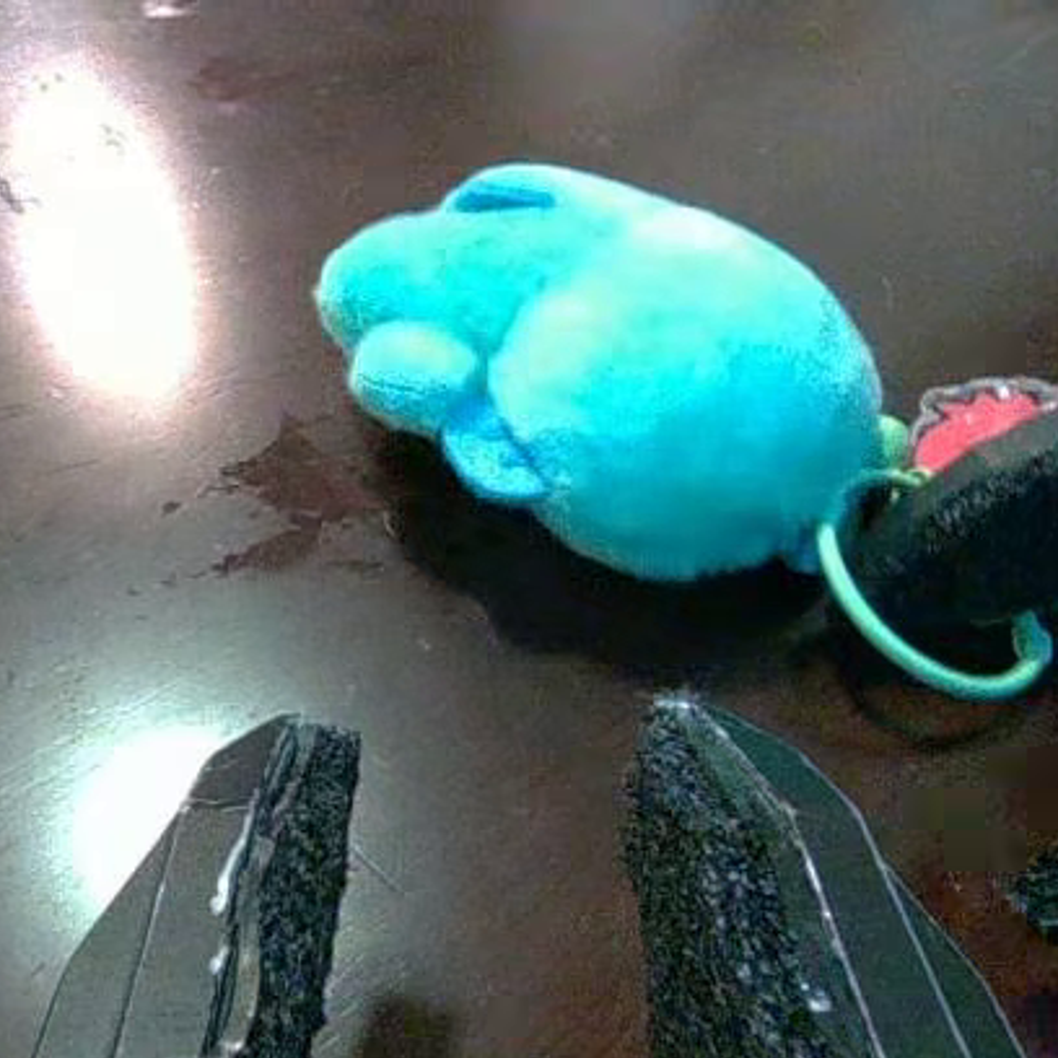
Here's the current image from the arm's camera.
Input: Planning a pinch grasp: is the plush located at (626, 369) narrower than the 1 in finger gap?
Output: No
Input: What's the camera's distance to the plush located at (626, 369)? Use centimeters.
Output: About 15.9 cm
